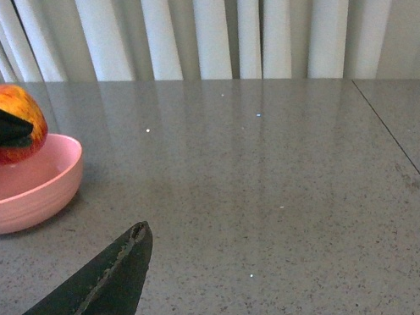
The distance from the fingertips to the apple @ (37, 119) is 27 centimeters.
